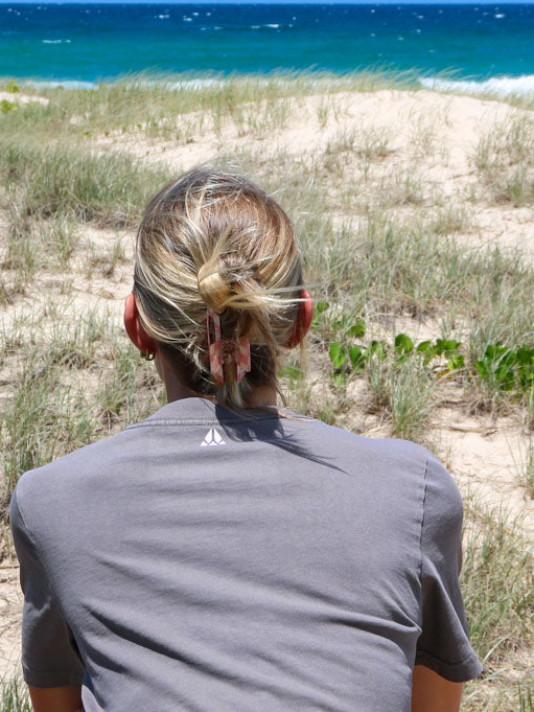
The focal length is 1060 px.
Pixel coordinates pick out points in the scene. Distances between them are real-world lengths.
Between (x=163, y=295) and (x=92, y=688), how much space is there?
50 centimetres

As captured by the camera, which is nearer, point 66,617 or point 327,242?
point 66,617

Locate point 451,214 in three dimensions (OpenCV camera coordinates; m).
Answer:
(1.22, -0.93, 7.09)

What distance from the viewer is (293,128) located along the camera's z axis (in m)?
9.71

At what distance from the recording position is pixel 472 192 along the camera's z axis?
793 centimetres

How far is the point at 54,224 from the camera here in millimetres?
5896

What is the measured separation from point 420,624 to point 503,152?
7895 millimetres

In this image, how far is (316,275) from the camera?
5.37m

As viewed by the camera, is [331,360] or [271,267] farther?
[331,360]

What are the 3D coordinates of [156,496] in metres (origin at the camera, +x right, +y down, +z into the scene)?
(-0.13, 0.17, 1.26)

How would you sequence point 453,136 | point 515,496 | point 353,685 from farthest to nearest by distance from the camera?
point 453,136
point 515,496
point 353,685

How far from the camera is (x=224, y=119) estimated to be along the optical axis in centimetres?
1002

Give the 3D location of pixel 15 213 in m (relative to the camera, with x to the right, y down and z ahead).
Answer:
(-1.43, -0.81, 6.02)

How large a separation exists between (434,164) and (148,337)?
24.7ft

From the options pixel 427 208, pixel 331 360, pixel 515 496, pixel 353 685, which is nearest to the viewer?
pixel 353 685

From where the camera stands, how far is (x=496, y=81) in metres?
29.1

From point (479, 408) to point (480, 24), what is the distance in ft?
239

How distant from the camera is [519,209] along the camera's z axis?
25.0ft

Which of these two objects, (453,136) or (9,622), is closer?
(9,622)

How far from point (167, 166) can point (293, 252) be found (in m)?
6.80

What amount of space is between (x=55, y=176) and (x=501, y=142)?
417 cm

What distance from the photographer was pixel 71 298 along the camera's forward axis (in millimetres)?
5112

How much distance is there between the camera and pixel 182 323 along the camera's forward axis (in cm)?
137
